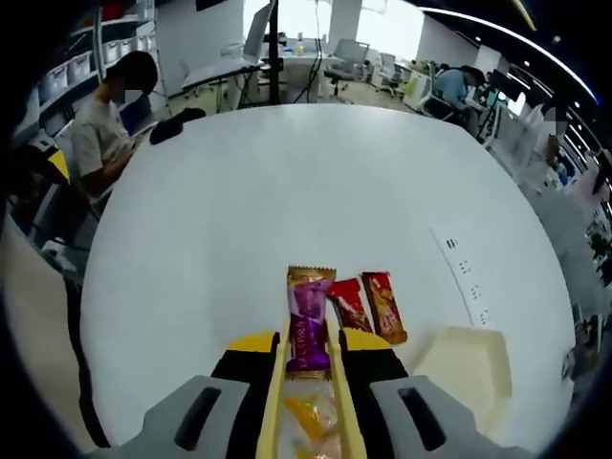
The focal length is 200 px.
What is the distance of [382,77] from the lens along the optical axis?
9.621ft

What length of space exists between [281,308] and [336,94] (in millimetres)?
2706

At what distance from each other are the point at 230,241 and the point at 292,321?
0.141 m

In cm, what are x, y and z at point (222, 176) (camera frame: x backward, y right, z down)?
(-29.2, -13.9, -9.4)

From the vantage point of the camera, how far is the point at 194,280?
198 mm

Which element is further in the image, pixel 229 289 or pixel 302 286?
pixel 229 289

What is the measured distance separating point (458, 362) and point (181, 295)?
330 millimetres

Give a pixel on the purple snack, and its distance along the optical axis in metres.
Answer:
(308,325), 0.123 metres

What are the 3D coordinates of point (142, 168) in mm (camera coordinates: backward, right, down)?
(-305, -357, -143)

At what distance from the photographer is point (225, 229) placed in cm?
23.9

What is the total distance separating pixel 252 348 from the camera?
79 mm

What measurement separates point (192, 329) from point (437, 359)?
0.863 feet

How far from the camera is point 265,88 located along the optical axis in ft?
8.712

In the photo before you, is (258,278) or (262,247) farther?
(262,247)

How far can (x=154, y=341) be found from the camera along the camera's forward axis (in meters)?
0.151

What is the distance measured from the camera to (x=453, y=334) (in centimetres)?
15.7

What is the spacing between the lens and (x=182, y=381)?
135mm

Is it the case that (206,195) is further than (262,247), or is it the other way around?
(206,195)

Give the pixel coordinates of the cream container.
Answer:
(469, 368)
